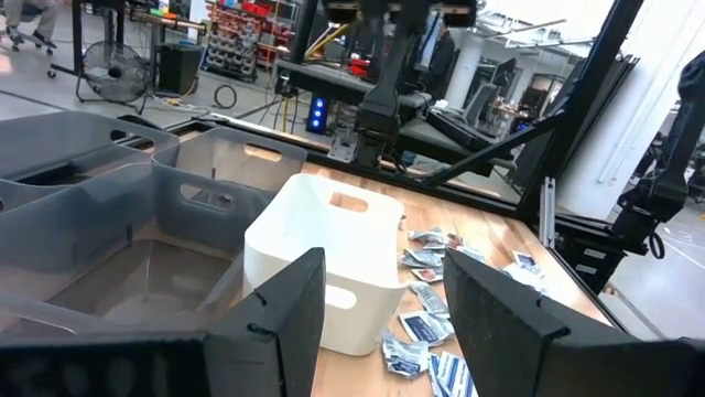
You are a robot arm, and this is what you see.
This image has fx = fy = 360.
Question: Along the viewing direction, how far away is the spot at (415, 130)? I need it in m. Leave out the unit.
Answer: 1.10

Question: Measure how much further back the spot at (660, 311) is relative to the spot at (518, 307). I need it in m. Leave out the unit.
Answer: 1.97

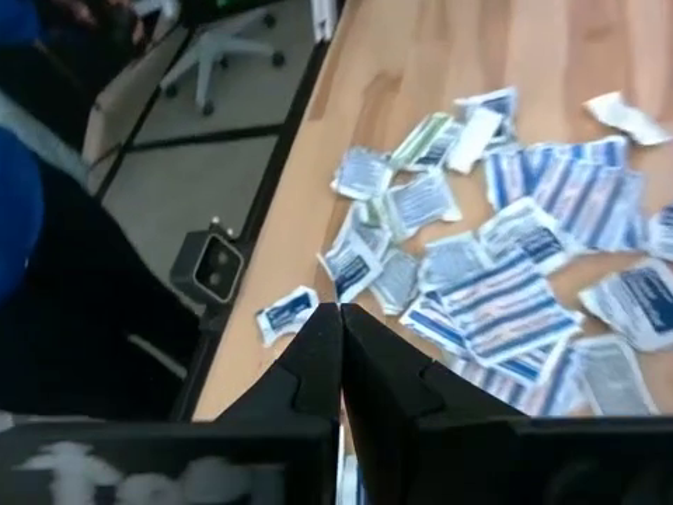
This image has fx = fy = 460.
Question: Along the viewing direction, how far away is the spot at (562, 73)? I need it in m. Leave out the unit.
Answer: 0.36

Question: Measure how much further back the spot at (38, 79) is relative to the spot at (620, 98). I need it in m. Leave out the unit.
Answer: 1.99

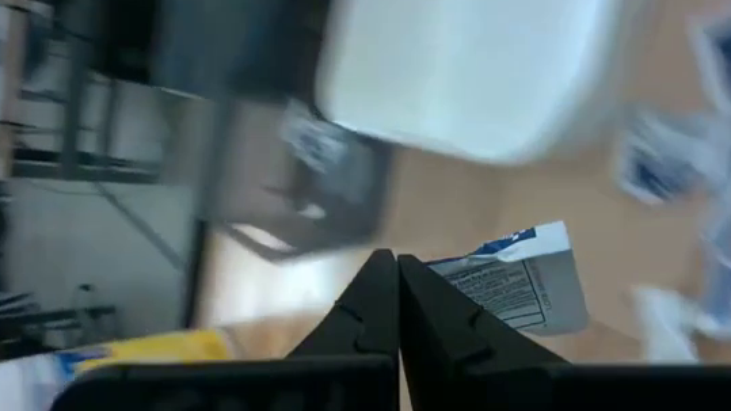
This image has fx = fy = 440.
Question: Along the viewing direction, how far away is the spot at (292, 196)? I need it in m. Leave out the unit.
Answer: 0.41

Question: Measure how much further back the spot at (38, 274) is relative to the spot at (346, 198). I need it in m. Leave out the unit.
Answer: 3.28

